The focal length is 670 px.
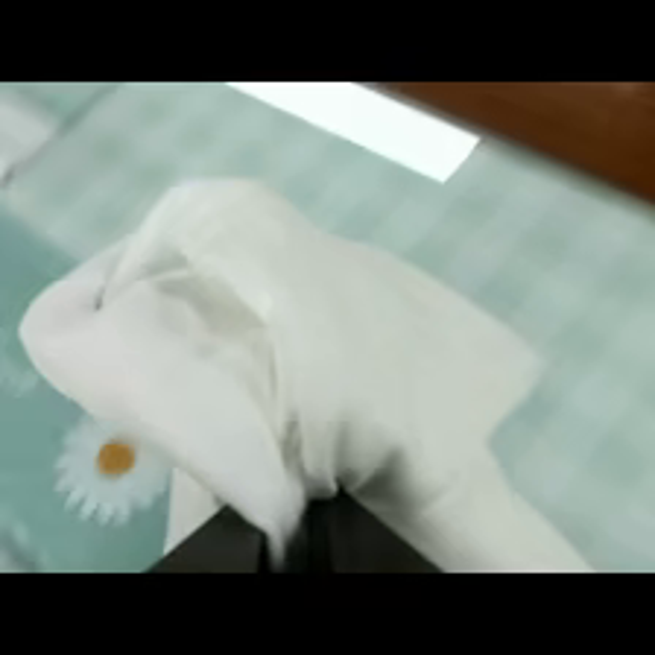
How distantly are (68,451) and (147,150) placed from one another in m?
0.353

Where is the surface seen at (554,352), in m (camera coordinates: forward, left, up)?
(0.557, -0.224, 0.010)

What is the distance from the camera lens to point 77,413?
2.112 ft

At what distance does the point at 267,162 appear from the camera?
71.2 cm

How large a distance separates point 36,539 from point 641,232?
59.8 cm

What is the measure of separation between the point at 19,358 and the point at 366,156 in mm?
411

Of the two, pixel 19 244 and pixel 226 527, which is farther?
pixel 19 244

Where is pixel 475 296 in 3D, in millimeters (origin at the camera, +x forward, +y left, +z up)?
(597, -170, 60)

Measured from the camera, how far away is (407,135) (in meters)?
0.685

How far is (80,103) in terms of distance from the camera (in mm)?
812

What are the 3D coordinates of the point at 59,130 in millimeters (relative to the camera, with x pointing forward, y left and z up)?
(804, 269, 280)

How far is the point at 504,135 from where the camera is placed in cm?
66.2

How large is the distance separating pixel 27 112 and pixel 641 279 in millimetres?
711

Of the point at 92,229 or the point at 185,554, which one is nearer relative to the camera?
the point at 185,554

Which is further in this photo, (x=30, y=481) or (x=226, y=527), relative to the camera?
(x=30, y=481)

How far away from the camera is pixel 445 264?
615 millimetres

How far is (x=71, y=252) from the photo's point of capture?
72.6 cm

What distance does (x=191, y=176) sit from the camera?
0.728 meters

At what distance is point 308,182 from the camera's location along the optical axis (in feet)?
2.262

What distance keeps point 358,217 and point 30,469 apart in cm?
39.6

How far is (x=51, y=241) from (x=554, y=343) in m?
0.528
